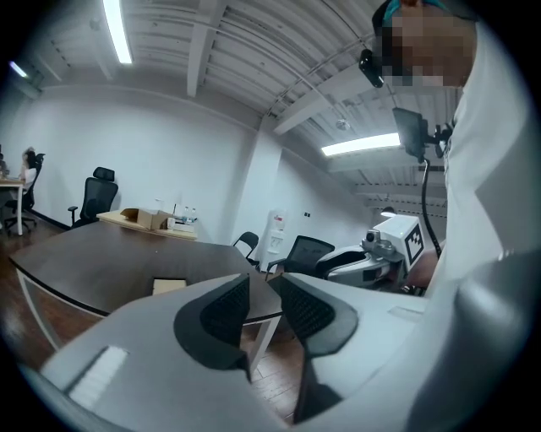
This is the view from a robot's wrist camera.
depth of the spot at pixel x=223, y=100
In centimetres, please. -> I'd estimate 156.4 centimetres.
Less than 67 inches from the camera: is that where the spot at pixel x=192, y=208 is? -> Yep.
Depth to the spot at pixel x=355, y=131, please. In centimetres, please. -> It's about 180.0 centimetres away.
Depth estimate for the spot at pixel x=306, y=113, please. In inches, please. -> The spot at pixel x=306, y=113 sits about 54.5 inches away.
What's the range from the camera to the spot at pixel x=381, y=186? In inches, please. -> 120.6 inches from the camera.
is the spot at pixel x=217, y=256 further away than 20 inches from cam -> Yep.
